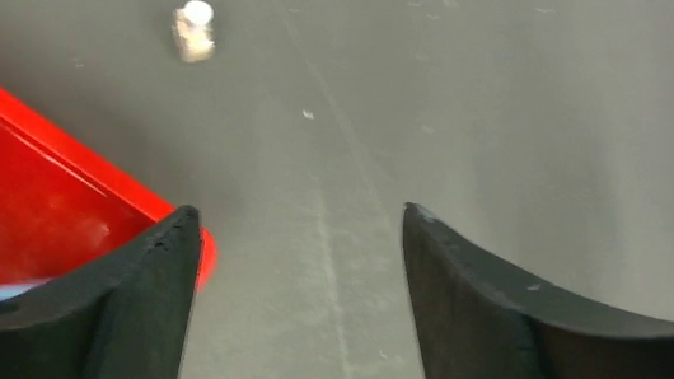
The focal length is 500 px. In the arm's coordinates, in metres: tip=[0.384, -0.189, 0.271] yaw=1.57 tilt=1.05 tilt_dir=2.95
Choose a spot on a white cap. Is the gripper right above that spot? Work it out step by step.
White cap: at (197, 12)
Spot straight below the gripper: (205, 224)
Offset right in the picture ≈ -0.018 m
Offset up in the picture ≈ 0.139 m
Picture right, in the arm's axes = (cos(yaw), sin(yaw)) = (cos(1.57), sin(1.57)) = (0.001, 1.000)
Picture up, in the arm's axes = (-sin(yaw), cos(yaw)) = (-1.000, 0.001)
Move = offset right × picture right + offset up × picture up = -0.018 × (0.001, 1.000) + 0.139 × (-1.000, 0.001) = (-0.139, -0.018) m
Target = tip + move = (0.384, -0.189) + (-0.139, -0.018) = (0.245, -0.207) m
Length of the move = √((-0.139)² + (-0.018)²) = 0.140 m
Lined up (within 0.02 m)? 0.140 ≥ 0.02, so no
